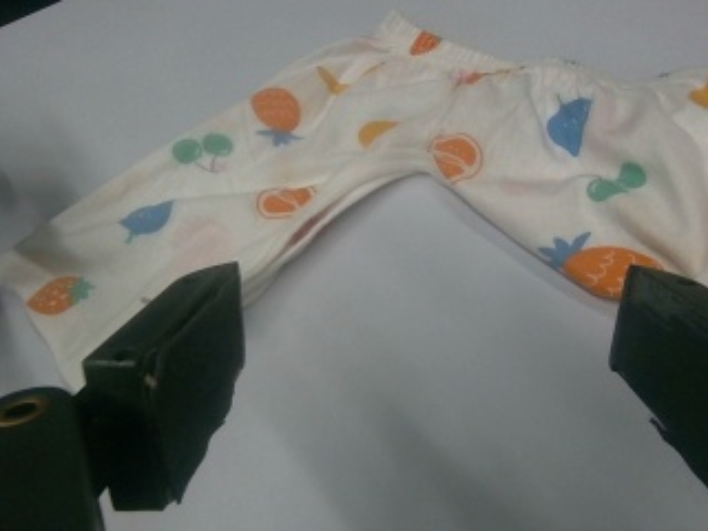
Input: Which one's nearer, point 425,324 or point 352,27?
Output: Point 425,324 is closer.
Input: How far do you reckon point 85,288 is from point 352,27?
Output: 0.241 meters
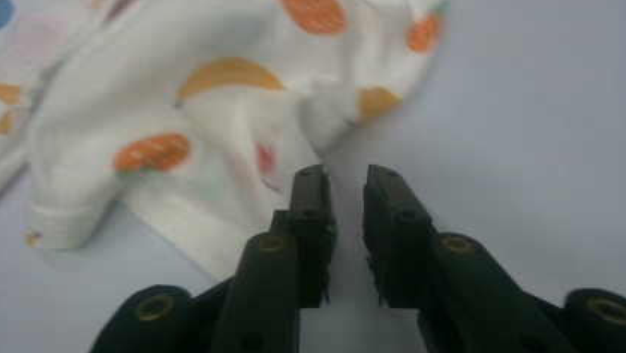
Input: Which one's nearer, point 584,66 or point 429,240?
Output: Point 429,240 is closer.
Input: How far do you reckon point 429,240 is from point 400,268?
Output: 0.010 meters
